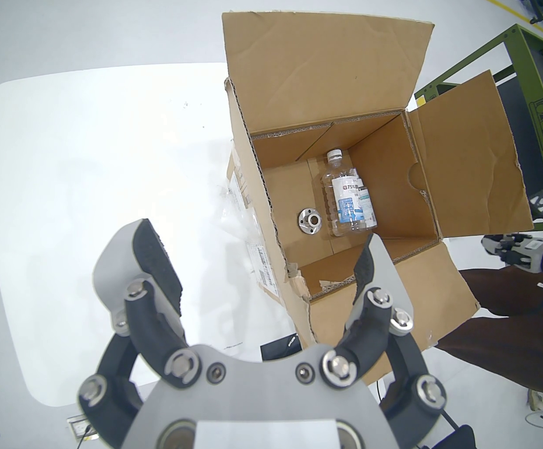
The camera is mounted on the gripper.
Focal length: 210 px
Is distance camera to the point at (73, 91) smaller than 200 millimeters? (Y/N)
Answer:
N
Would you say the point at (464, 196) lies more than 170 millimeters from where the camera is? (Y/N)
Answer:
Y
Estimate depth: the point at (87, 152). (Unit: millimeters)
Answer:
around 350 millimeters
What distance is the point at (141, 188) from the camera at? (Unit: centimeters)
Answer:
around 37.3 centimeters
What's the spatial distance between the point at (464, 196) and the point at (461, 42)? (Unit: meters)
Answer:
around 2.579 meters
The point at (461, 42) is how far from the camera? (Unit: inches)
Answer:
around 68.1 inches
